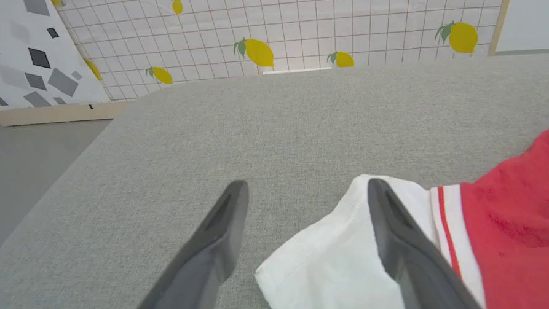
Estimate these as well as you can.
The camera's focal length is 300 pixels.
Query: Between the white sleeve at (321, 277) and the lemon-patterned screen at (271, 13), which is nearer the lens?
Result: The white sleeve.
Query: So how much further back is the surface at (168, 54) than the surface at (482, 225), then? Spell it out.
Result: Eighty-two centimetres.
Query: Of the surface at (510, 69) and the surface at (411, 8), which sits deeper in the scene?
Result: The surface at (411, 8).
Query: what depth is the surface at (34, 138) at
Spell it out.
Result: One hundred twenty-four centimetres.
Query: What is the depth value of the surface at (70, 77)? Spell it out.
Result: One hundred eleven centimetres.
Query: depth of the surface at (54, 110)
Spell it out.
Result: One hundred twenty-three centimetres.
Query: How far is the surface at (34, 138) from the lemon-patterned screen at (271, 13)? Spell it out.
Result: One hundred eight centimetres.
